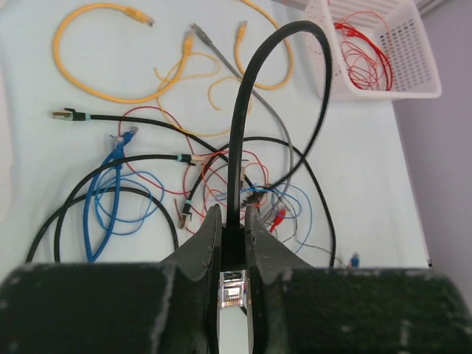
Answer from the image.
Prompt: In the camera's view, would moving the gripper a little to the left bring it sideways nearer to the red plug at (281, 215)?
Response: no

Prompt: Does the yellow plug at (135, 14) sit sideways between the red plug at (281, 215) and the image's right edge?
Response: no

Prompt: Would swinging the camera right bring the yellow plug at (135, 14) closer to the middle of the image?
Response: no

